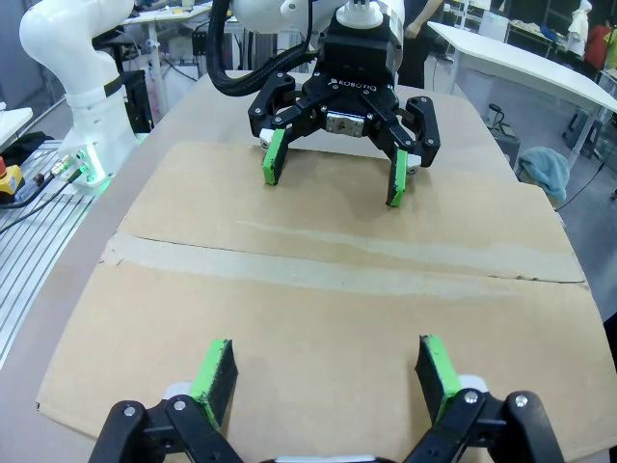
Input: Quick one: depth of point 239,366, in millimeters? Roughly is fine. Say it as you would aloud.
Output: one hundred fifty-nine millimetres
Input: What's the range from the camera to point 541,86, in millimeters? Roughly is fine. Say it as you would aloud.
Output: one thousand one hundred seventy-eight millimetres
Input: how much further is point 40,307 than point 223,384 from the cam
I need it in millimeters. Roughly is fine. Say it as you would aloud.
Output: one hundred fifty-two millimetres
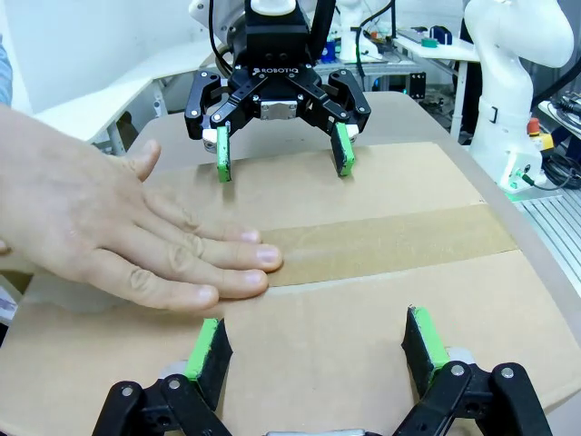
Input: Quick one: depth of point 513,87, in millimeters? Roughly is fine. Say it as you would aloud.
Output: four hundred ninety millimetres
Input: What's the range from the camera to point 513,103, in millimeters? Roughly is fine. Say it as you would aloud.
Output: five hundred four millimetres
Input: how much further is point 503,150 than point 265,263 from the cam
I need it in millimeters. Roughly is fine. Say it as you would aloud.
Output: three hundred forty-one millimetres
